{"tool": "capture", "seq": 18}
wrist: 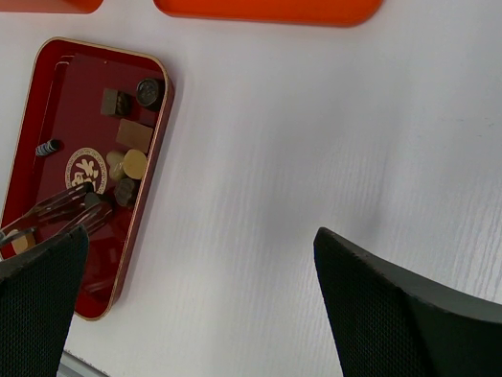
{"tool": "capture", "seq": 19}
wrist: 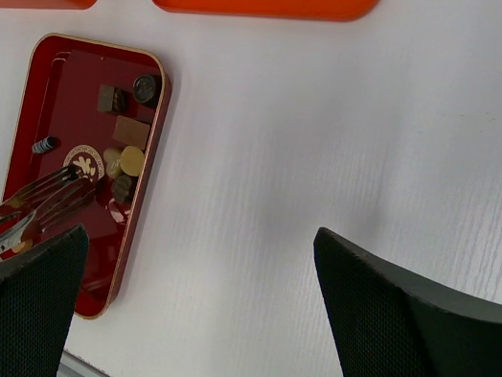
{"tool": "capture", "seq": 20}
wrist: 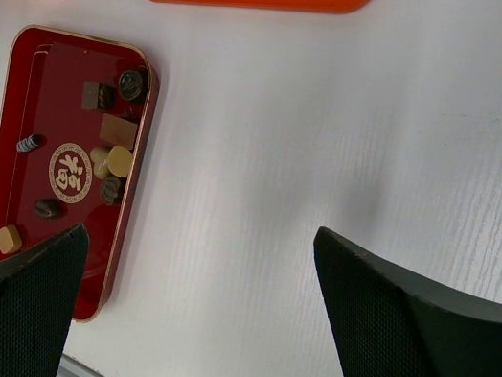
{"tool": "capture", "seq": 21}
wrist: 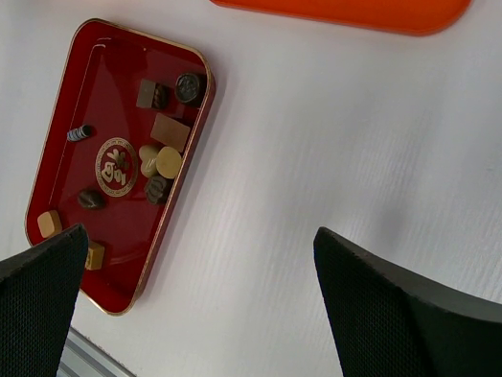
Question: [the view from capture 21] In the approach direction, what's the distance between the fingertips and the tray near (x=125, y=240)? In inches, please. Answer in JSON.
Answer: {"answer_in": 4.1}

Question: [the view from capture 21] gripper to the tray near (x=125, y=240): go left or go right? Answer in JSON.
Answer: {"answer": "left"}

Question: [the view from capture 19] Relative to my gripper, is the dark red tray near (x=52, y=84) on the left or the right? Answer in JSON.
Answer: {"answer": "left"}

